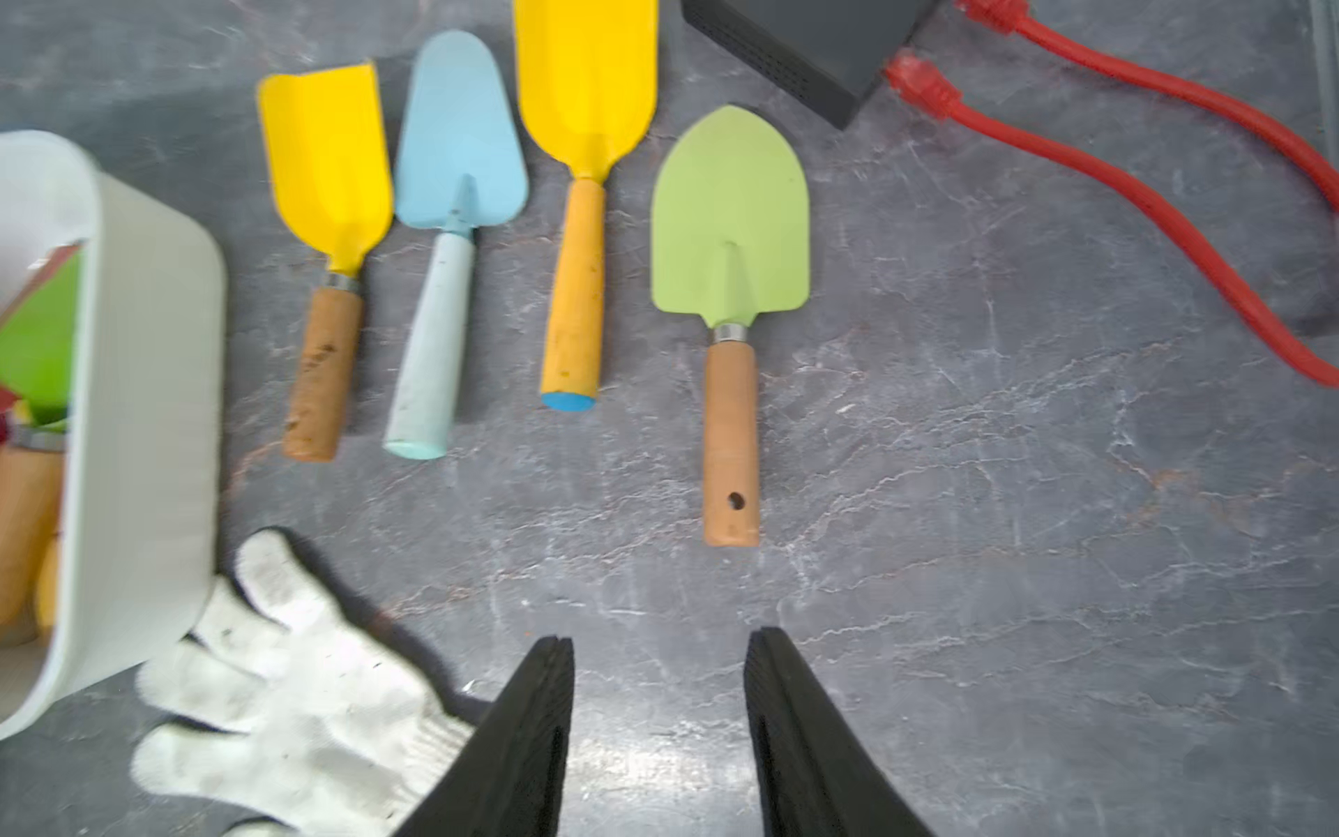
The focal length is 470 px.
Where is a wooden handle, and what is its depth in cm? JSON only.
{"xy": [731, 433], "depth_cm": 19.6}
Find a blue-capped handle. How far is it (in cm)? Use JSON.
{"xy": [574, 300], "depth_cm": 21.1}
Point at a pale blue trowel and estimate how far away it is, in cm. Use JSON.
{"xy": [459, 137], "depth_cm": 24.3}
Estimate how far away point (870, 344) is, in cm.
21.7
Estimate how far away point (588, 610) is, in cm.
22.5
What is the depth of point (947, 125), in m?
0.219
